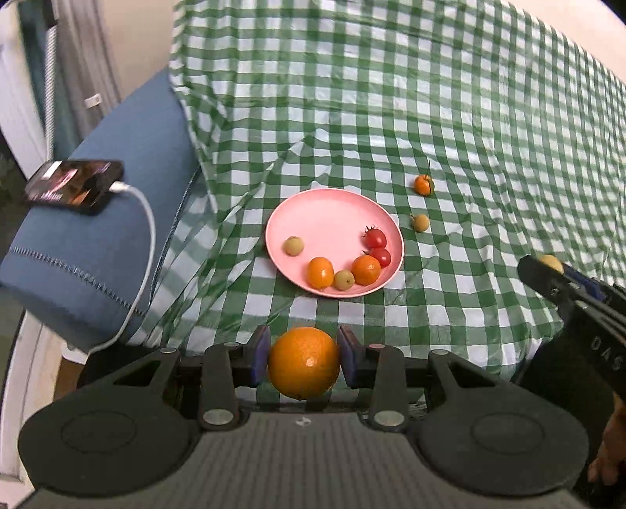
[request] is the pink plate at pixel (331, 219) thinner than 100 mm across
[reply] No.
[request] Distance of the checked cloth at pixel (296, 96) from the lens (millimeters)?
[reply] 565 mm.
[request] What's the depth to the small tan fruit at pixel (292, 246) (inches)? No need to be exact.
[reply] 15 in.
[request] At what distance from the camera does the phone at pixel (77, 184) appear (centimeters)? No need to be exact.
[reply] 24 cm.
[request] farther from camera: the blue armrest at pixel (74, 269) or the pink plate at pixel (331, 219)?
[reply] The pink plate.
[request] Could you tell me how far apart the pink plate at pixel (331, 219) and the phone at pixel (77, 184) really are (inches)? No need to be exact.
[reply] 14 in.
